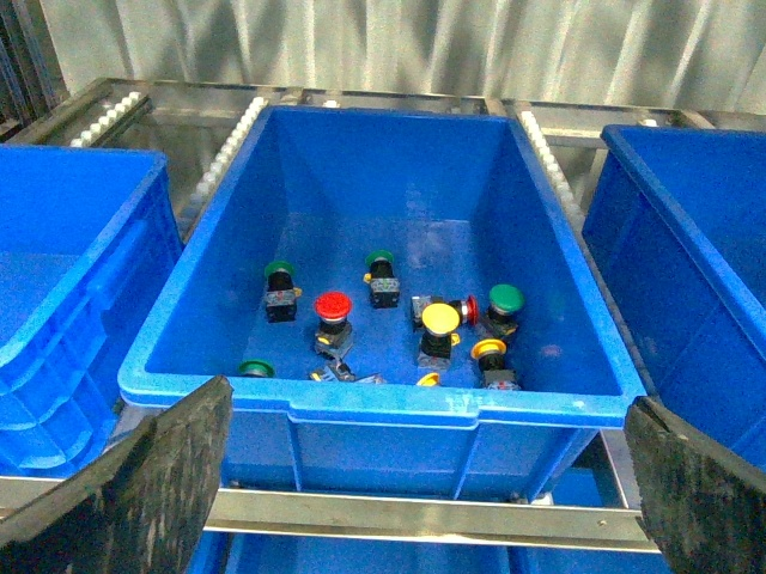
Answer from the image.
(1) How long is a straight line from the fingertips to the red button at pixel (332, 306)? A rough figure will do. Tell me briefly.
Solution: My estimate: 0.42 m.
